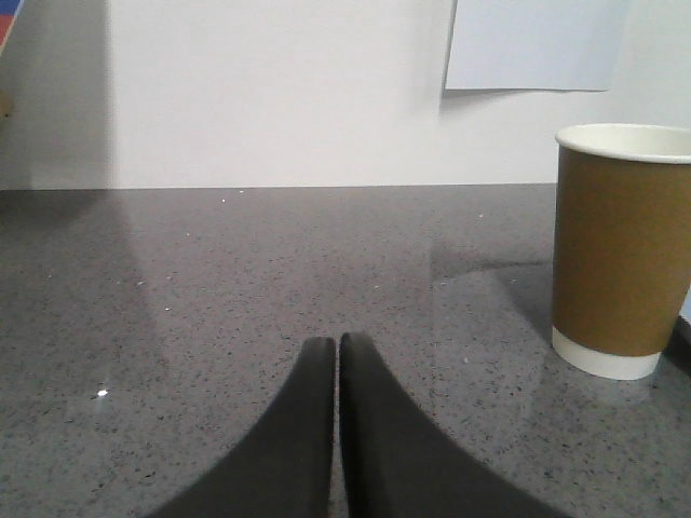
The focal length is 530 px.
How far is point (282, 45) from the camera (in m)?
0.61
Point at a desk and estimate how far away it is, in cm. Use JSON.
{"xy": [217, 325], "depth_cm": 33.8}
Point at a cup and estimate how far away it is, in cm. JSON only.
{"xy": [621, 248], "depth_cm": 26.8}
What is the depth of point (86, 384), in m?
0.28
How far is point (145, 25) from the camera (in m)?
0.60
